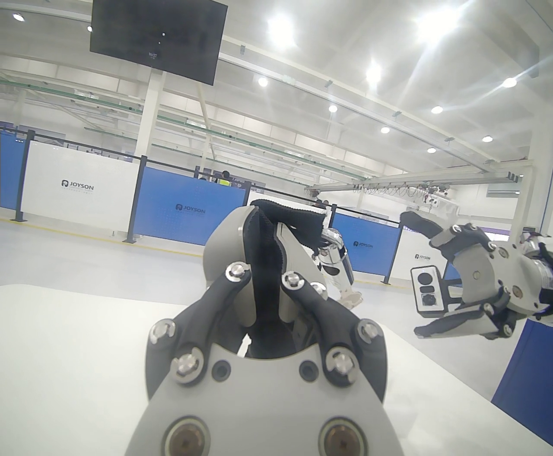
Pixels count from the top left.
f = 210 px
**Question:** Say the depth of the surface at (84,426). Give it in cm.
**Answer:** 20 centimetres

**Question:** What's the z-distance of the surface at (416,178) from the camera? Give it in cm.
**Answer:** 520 centimetres

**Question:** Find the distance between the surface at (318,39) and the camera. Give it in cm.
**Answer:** 328 centimetres

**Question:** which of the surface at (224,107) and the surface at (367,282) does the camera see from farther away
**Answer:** the surface at (224,107)

